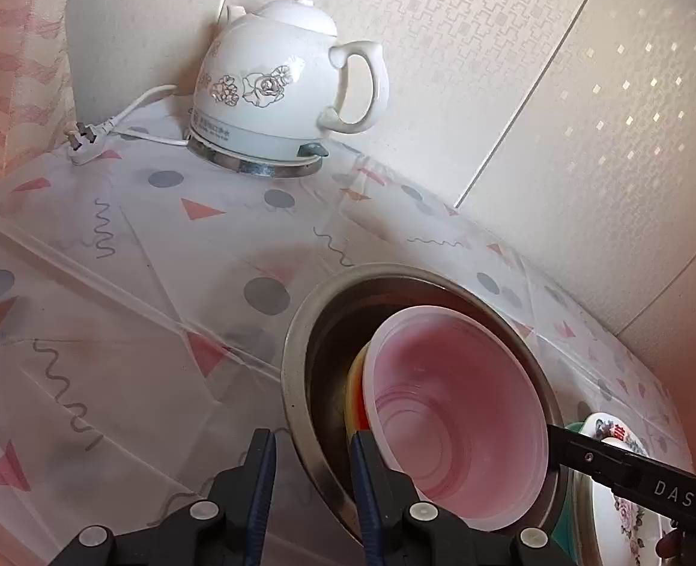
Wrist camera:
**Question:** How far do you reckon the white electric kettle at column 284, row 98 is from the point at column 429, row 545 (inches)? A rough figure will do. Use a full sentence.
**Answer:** The distance separating the white electric kettle at column 284, row 98 and the point at column 429, row 545 is roughly 13in.

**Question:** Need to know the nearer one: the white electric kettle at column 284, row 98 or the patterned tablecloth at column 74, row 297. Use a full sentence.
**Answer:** Of the white electric kettle at column 284, row 98 and the patterned tablecloth at column 74, row 297, the camera is closer to the patterned tablecloth.

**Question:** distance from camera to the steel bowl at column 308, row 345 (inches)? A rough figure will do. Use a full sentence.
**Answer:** Looking through the camera, the steel bowl at column 308, row 345 is about 6in away.

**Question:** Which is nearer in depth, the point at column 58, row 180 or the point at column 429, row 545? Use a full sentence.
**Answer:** In this photo, of the point at column 58, row 180 and the point at column 429, row 545, the one closer to the camera is the point at column 429, row 545.

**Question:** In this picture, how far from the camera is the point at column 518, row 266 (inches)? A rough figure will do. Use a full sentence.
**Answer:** The depth of the point at column 518, row 266 is 18in.

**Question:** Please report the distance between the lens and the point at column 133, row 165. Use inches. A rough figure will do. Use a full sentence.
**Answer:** The point at column 133, row 165 has a depth from the camera of 11in.

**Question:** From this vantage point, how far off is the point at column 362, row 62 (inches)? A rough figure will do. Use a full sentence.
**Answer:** Looking through the camera, the point at column 362, row 62 is about 16in away.

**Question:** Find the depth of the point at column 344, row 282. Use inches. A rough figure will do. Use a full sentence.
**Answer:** The point at column 344, row 282 has a depth from the camera of 7in.

